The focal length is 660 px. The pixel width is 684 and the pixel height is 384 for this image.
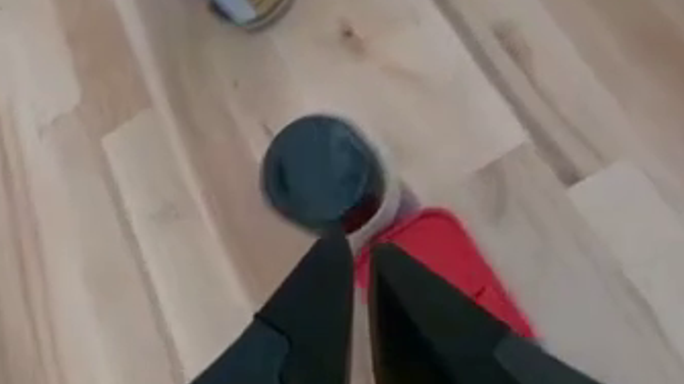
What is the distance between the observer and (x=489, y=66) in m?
0.357

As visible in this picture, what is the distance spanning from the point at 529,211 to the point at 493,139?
0.137ft

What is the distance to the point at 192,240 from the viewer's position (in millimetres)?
384

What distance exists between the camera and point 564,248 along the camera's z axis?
0.322 meters

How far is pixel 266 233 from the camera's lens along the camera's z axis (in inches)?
14.63

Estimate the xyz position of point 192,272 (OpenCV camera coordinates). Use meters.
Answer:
(-0.086, 0.046, 0.379)

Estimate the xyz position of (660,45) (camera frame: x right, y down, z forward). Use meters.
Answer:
(0.157, -0.072, 0.333)

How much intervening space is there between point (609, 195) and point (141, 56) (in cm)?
29.7

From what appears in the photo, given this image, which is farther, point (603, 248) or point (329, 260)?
point (603, 248)

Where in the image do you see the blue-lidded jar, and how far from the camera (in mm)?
(321,170), 246 mm

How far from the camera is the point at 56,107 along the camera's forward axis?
0.443 metres

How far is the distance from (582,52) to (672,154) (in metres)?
0.067

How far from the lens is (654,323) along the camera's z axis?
0.303 m

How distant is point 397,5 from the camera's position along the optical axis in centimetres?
38.3

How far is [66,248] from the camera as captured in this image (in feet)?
1.347

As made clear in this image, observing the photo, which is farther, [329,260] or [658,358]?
[658,358]

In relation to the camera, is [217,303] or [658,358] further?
[217,303]

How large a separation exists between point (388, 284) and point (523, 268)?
25.1 centimetres
